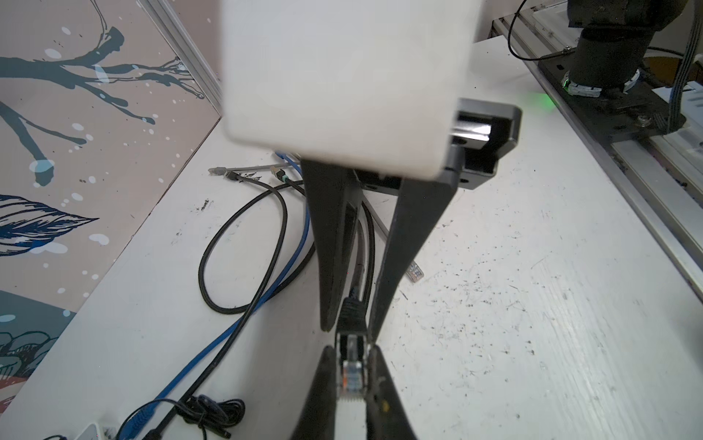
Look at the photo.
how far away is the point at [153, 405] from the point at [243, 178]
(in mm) A string stretched from the point at [243, 178] to the point at [153, 405] would measure 315 millimetres.
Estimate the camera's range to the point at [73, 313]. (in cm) The estimated depth of the point at [73, 313] from the camera is 40.6 centimetres.
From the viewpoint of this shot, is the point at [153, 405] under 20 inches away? Yes
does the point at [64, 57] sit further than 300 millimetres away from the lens Yes
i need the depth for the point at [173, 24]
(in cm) The point at [173, 24] lies at roughly 59.9 centimetres from the camera.
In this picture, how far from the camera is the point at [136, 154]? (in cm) The depth of the point at [136, 154] is 52.8 centimetres.
